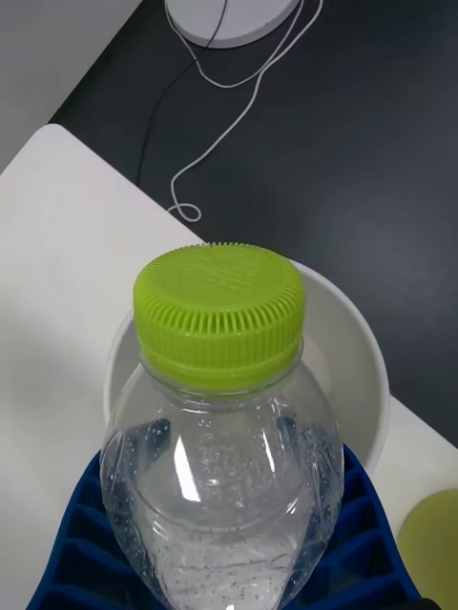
which farther the point at (333, 53) vs the point at (398, 307): point at (333, 53)
depth order the point at (44, 236) vs the point at (314, 246) - farther: point at (314, 246)
real distance the point at (398, 307) to the point at (221, 86) (meters): 1.09
the point at (438, 364)/the point at (221, 86) farther from lens: point at (221, 86)
the point at (286, 58) camera depth (meters): 1.44
